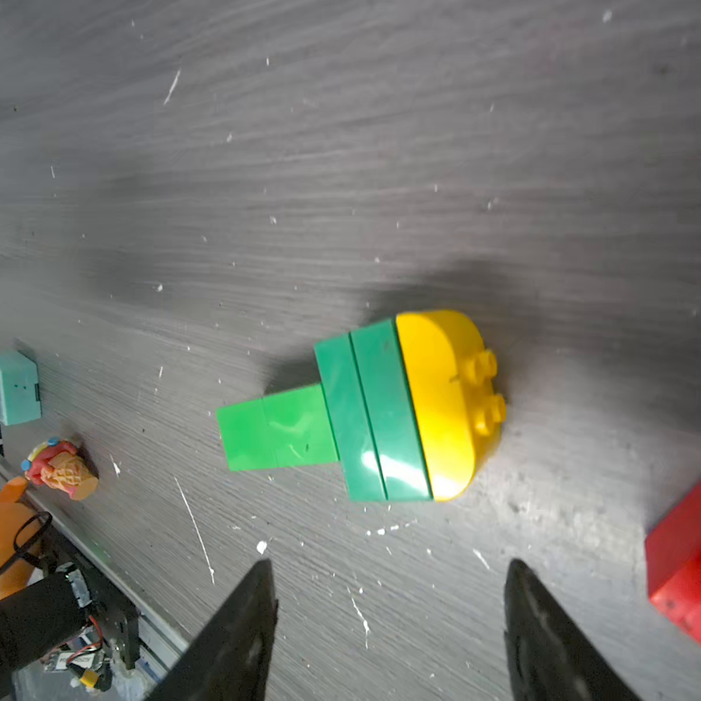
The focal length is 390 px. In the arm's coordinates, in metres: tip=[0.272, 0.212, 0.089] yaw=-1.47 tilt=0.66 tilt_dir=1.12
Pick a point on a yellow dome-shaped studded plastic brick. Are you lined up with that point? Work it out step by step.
Yellow dome-shaped studded plastic brick: pixel (448, 358)
Where the gripper would land, going straight down: (503, 468)
Offset right in the picture ≈ -0.009 m
Offset up in the picture ≈ 0.044 m
Picture right, in the arm's axes = (cos(yaw), sin(yaw)) = (cos(-1.47), sin(-1.47)) = (0.101, -0.995)
Picture up, in the arm's axes = (-sin(yaw), cos(yaw)) = (0.995, 0.101)
Move = offset right × picture right + offset up × picture up = -0.009 × (0.101, -0.995) + 0.044 × (0.995, 0.101) = (0.043, 0.013) m
Goal = tip + move = (0.272, 0.212) + (0.043, 0.013) = (0.315, 0.225) m
Distance to move = √(0.043² + 0.013²) = 0.045 m
Lined up (within 0.02 m)? 0.045 ≥ 0.02, so no
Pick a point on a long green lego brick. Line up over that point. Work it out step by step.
Long green lego brick: pixel (331, 351)
Where the gripper would land, going straight down: (503, 468)
Offset right in the picture ≈ -0.056 m
Offset up in the picture ≈ 0.043 m
Picture right, in the arm's axes = (cos(yaw), sin(yaw)) = (cos(-1.47), sin(-1.47)) = (0.101, -0.995)
Picture up, in the arm's axes = (-sin(yaw), cos(yaw)) = (0.995, 0.101)
Move = offset right × picture right + offset up × picture up = -0.056 × (0.101, -0.995) + 0.043 × (0.995, 0.101) = (0.037, 0.060) m
Goal = tip + move = (0.272, 0.212) + (0.037, 0.060) = (0.309, 0.272) m
Distance to move = √(0.037² + 0.060²) = 0.070 m
Lined up before the move (within 0.02 m)? 0.070 ≥ 0.02, so no
